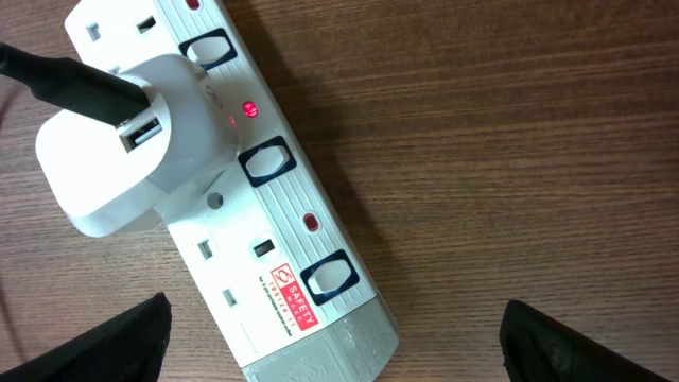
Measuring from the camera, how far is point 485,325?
0.497 ft

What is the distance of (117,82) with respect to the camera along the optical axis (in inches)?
3.89

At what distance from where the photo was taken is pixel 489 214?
0.150 metres

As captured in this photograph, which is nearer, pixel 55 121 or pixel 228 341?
pixel 55 121

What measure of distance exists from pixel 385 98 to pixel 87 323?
0.637 ft

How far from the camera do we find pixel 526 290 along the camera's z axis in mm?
148

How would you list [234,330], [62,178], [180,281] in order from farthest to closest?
[180,281] → [234,330] → [62,178]

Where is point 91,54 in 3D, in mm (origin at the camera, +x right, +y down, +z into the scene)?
(-109, -60, 151)

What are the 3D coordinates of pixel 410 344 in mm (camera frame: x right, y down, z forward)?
(34, 70, 156)

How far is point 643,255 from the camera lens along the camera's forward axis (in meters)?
0.141

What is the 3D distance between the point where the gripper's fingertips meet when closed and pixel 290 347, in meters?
0.055

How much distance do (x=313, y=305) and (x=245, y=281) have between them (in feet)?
0.097

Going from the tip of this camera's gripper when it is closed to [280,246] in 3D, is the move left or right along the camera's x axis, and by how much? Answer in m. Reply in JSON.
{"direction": "left", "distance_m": 0.022}

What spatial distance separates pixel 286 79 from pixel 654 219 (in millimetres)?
169

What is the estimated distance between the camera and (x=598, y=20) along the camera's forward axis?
5.61 inches

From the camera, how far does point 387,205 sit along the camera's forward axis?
0.515ft

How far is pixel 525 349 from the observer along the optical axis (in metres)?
0.083

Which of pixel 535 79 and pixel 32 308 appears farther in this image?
pixel 32 308

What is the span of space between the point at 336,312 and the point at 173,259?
92mm

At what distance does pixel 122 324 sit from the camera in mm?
76

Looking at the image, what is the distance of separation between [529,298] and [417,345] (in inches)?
2.10

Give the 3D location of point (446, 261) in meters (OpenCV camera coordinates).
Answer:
(0.049, 0.032, 0.154)

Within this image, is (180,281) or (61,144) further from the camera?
(180,281)

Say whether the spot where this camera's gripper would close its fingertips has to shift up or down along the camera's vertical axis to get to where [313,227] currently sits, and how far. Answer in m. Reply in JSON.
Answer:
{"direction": "up", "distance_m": 0.020}

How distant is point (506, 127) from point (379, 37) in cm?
6.9

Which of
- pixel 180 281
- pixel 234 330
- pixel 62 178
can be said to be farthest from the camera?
pixel 180 281

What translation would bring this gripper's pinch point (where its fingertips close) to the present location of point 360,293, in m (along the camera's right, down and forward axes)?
(0.010, 0.006, 0.043)
